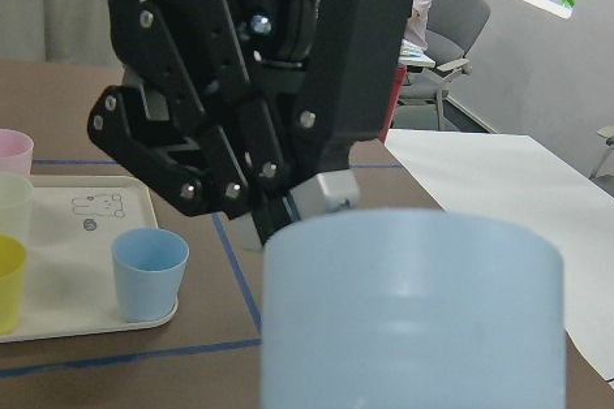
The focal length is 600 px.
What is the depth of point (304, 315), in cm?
13.0
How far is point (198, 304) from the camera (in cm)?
69.5
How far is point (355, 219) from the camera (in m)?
0.13
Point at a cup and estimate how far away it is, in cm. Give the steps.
Pixel: (147, 254)
Edges: (150, 228), (150, 321)
Size in pixels = 321 − 228 = 93 px
True size ≈ 9.8 cm
Depth = focal length × true size ÷ size in pixels = 600 × 9.8 ÷ 93 = 63.2 cm
